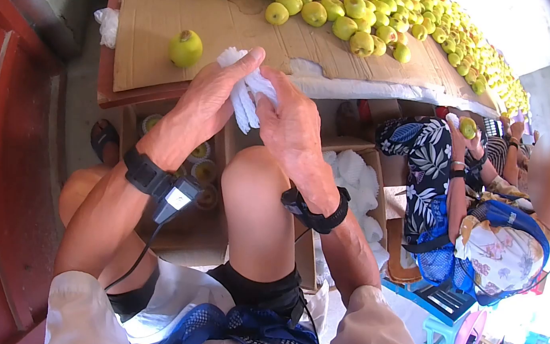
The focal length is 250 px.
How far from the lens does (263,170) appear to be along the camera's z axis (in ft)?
1.167

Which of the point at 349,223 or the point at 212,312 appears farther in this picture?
the point at 212,312

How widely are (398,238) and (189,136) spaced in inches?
30.00

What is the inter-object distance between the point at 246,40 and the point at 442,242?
29.39 inches

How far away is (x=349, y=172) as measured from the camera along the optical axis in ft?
2.155

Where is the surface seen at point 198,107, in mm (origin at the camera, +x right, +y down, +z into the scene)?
(-83, -74, 257)

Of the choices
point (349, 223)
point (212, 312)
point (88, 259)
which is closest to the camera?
point (88, 259)

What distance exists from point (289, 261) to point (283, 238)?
60 millimetres

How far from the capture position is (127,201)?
0.790 ft

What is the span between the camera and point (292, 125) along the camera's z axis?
0.919 feet

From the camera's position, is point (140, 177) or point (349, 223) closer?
point (140, 177)

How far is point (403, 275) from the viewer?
73.4 cm

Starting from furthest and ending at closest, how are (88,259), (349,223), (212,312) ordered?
1. (212,312)
2. (349,223)
3. (88,259)

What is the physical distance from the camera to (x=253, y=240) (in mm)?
370

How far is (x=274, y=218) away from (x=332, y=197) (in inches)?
3.95

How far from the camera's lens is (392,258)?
761 mm

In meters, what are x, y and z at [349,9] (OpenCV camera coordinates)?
(0.205, -0.403, 0.492)

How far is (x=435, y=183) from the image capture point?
23.58 inches

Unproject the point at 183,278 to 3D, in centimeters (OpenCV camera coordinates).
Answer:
(-18.3, 21.9, 44.5)

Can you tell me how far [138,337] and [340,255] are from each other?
0.411 metres

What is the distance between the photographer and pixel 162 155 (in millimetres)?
254

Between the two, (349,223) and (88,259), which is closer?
(88,259)

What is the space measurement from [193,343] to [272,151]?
253 millimetres
